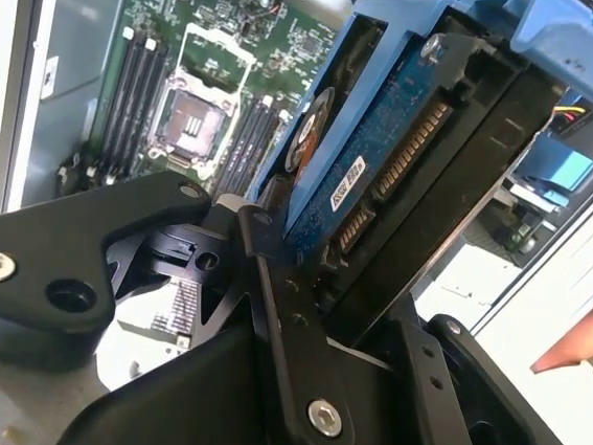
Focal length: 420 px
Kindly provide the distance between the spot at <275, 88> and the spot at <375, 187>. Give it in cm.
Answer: Best guess: 34.5 cm.
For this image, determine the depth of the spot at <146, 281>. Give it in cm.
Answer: I'd estimate 10.3 cm.
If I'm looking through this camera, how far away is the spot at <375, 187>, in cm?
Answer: About 9.8 cm from the camera.
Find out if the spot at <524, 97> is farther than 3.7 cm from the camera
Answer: Yes.
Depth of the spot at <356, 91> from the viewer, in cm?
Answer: Roughly 12.2 cm.
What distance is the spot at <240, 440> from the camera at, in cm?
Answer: The spot at <240, 440> sits about 6.4 cm away.
